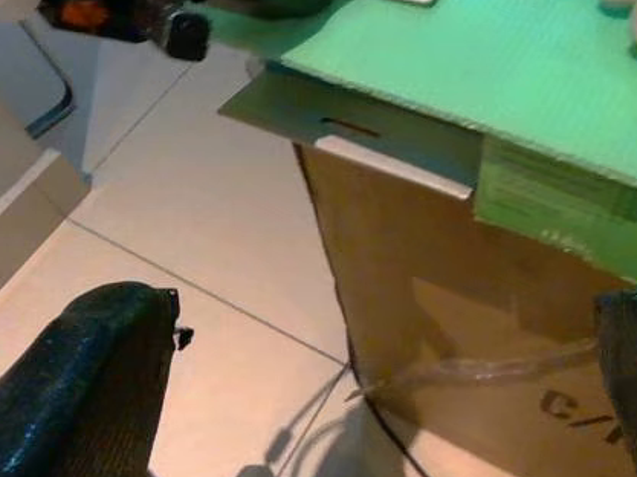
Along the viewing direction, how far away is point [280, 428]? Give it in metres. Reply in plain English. Point [280, 428] has a depth from the camera of 0.755 metres.
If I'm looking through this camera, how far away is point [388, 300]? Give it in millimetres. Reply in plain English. In camera coordinates, point [388, 300] has a depth of 443 millimetres.
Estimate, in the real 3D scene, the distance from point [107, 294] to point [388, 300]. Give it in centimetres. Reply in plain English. The distance from point [107, 294] to point [388, 300] is 36.8 centimetres.
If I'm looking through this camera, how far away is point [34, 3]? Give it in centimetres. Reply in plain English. Point [34, 3] has a depth from the camera of 16.8 centimetres.
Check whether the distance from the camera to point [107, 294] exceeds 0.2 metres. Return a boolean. false
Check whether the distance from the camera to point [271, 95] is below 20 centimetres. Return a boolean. false
